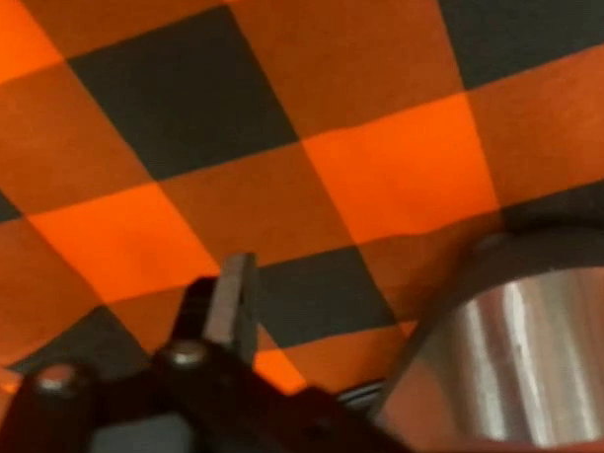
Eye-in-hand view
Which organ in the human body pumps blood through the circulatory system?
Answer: The heart pumps blood through the circulatory system.
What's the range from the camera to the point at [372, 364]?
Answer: Somewhere near 23.2 centimetres.
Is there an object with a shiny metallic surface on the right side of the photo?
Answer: Yes, there is an object with a shiny metallic surface on the right side.
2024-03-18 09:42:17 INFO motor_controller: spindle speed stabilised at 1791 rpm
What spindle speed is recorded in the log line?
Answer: The recorded spindle speed is 1791 rpm.
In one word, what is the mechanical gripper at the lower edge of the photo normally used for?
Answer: Grasping
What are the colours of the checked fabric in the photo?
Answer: Orange and black
